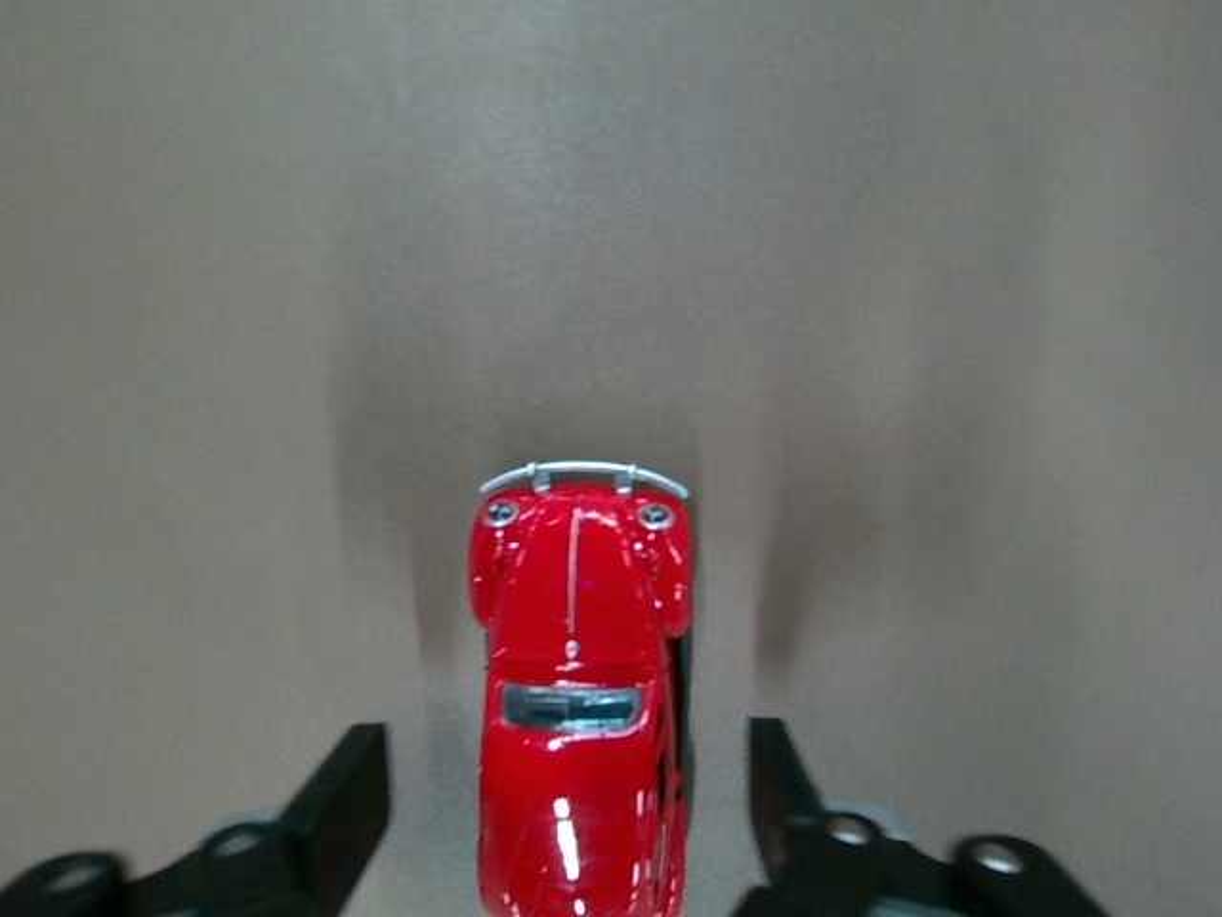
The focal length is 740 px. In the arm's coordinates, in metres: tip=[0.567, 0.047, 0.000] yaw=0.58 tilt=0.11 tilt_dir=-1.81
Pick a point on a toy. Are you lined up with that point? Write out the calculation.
Toy: at (579, 562)
Going straight down, the gripper lands at: (570, 746)
Offset right in the picture ≈ 0.006 m
Offset up in the picture ≈ 0.047 m
Picture right, in the arm's axes = (cos(yaw), sin(yaw)) = (cos(0.58), sin(0.58)) = (0.836, 0.548)
Picture up, in the arm's axes = (-sin(yaw), cos(yaw)) = (-0.548, 0.836)
Move = offset right × picture right + offset up × picture up = 0.006 × (0.836, 0.548) + 0.047 × (-0.548, 0.836) = (-0.021, 0.043) m
Target = tip + move = (0.567, 0.047) + (-0.021, 0.043) = (0.546, 0.090) m
Distance to move = √((-0.021)² + 0.043²) = 0.048 m
Lined up (within 0.02 m)? 0.048 ≥ 0.02, so no
